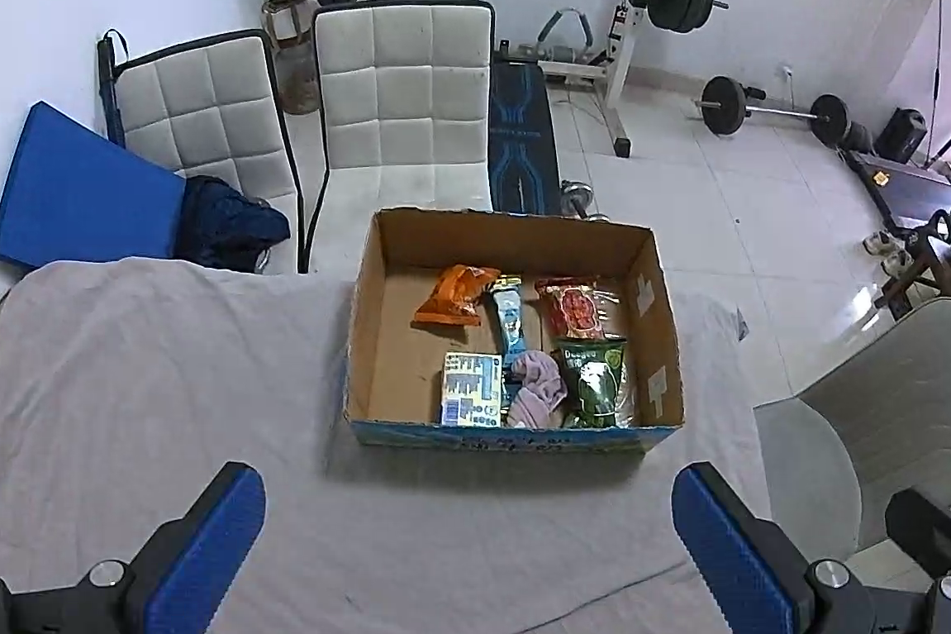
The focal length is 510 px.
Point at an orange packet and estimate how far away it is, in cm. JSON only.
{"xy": [455, 295], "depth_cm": 57.8}
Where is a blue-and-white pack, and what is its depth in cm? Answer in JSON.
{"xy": [468, 389], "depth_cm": 52.0}
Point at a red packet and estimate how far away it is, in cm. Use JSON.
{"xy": [572, 308], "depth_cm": 59.3}
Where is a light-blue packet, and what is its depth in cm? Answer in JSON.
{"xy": [510, 318], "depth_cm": 59.4}
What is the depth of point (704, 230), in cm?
171.3
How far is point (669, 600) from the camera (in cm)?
45.5
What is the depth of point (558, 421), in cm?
54.0
